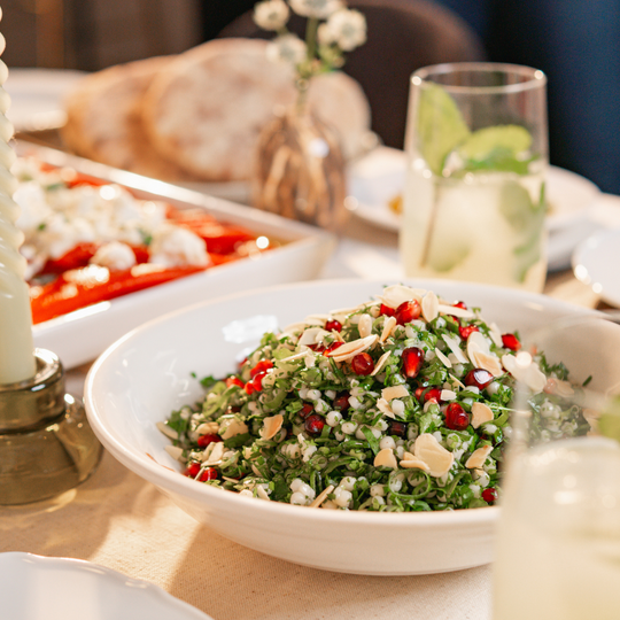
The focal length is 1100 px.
Depth reading at the spot at pixel (527, 498)? A rough figure will do. Answer in a sentence.
=> That's 36 centimeters.
Depth reading at the white serving platter? A rough figure will do. Answer in a sentence.
=> That's 66 centimeters.
Depth reading at the flatbread at pixel (117, 119)? A rough figure will do. Answer in a sentence.
=> That's 95 centimeters.
Depth reading at the tall drinking glass at pixel (475, 173)? A rough figure will do. Answer in a sentence.
=> That's 64 centimeters.
Depth reading at the roasted red pepper at pixel (97, 286)? A rough figure will do. Answer in a sentence.
=> That's 65 centimeters.
Depth reading at the glass vase? A rough figure will do. Answer in a sentence.
=> That's 80 centimeters.
Depth ordering question: the spot at pixel (446, 43) in front of the spot at pixel (335, 472) relative to the camera? Write 1 for yes and 0 for no.
=> 0
Estimate the camera's range to the spot at pixel (432, 31). A rough figure will do. Answer in a sentence.
=> It's about 126 centimeters away.
